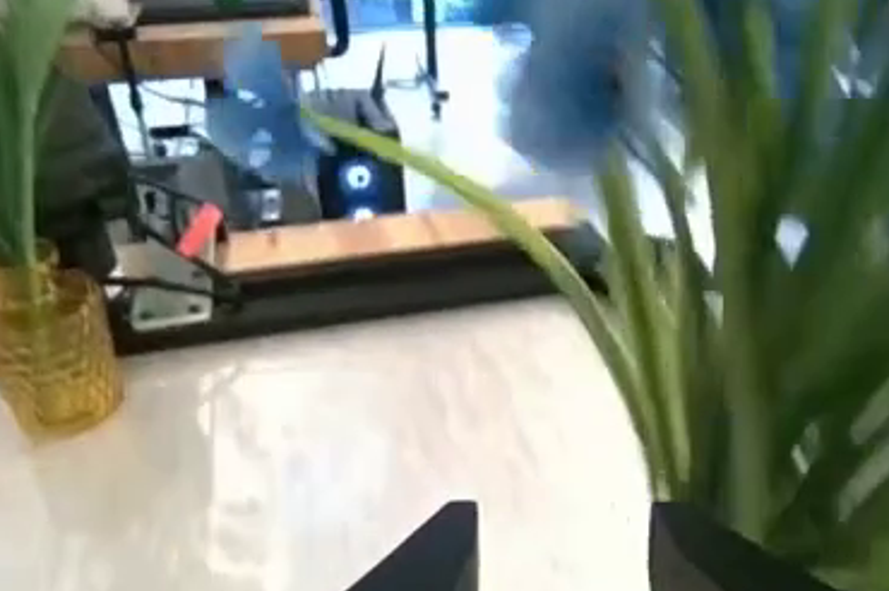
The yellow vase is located 41.9 centimeters from the end effector's fingertips.
